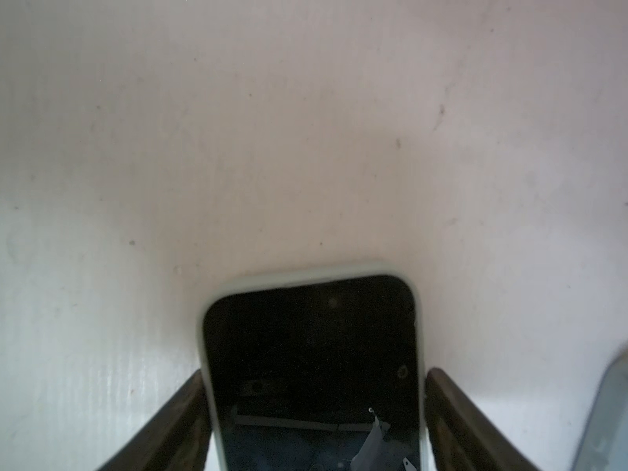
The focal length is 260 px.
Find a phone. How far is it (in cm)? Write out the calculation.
Location: (313, 370)
Edges: (203, 381), (423, 365)
Size in the image = √((423 - 203)² + (381 - 365)²) = 221 px
True size ≈ 7.4 cm
Depth = focal length · true size / size in the image = 260 · 7.4 / 221 = 8.7 cm
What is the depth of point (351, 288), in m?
0.085
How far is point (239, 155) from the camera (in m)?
0.087
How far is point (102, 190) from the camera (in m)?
0.085
